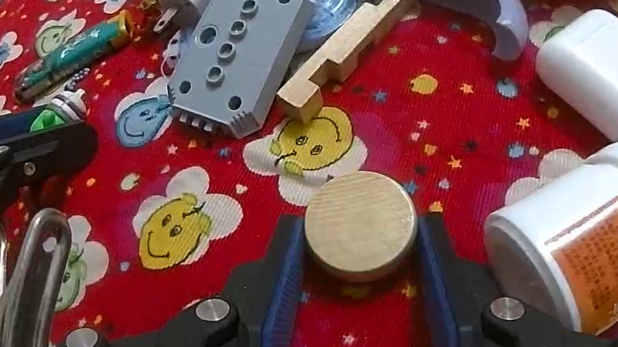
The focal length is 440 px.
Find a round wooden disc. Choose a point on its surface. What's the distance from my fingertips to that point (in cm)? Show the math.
Where the fingertips would meet: at (368, 235), depth ≈ 12.9 cm
Round wooden disc: at (362, 234), depth ≈ 11.5 cm
Forward = object depth - fingertip depth = 11.5 - 12.9 = -1.4 cm
Right of the fingertips ≈ -0.2 cm
Down from the fingertips ≈ -0.4 cm
Distance = √(forward² + right² + down²) = √((-1.4)² + (-0.2)² + (-0.4)²) = 1.5 cm
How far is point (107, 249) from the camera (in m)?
0.131
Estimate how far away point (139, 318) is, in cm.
11.5
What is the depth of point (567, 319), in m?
0.080
